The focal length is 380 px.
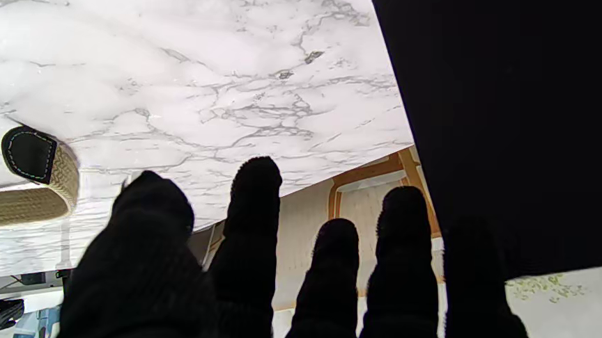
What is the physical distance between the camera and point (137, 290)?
0.063 m

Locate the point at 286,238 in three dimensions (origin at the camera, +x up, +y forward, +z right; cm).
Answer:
(-12.9, 70.1, -2.6)

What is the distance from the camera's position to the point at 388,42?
0.595 ft

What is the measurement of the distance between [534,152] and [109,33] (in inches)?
7.53

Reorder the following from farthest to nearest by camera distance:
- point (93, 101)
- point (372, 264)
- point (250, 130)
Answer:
1. point (372, 264)
2. point (250, 130)
3. point (93, 101)

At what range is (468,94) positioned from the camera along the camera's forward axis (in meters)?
0.155

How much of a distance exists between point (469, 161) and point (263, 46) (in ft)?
0.418

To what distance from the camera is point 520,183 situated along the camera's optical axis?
0.142 m

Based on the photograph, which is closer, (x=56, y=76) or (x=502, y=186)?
(x=502, y=186)

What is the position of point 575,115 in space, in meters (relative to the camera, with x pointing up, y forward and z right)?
(0.019, 0.131, 0.097)

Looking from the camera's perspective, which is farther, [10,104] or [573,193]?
[10,104]

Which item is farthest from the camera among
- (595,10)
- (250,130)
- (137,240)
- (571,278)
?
(571,278)

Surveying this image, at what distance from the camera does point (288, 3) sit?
0.185 meters

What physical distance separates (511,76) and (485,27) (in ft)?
0.076

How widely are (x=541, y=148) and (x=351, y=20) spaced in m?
0.119

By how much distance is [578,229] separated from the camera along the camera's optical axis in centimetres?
13.0

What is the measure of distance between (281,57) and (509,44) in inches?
5.02

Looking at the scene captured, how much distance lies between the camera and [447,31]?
0.530 ft

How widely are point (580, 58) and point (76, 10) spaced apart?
0.651 feet

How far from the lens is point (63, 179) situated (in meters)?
0.297

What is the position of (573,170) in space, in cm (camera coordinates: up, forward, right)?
(-0.1, 13.1, 9.6)

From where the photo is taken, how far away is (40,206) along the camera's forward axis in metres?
0.347
